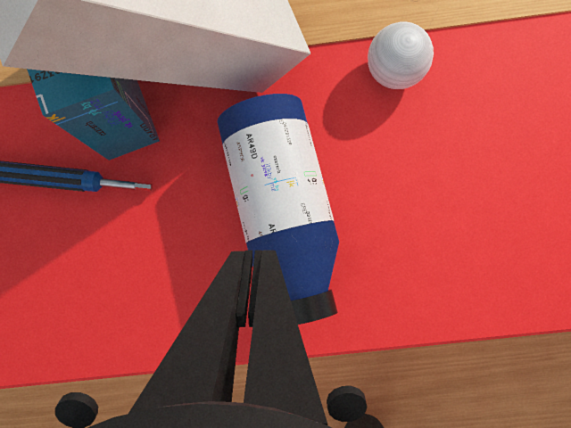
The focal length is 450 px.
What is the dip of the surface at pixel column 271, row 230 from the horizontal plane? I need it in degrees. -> 23
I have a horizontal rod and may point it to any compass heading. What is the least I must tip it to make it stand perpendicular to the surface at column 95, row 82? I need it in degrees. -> 90
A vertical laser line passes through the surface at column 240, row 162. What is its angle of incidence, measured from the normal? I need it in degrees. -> 44
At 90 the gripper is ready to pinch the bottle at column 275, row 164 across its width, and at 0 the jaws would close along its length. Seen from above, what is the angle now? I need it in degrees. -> 77
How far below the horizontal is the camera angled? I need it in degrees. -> 82
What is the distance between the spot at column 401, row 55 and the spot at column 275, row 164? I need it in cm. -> 10.2
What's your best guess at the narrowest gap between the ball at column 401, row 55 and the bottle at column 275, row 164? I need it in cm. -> 5.1
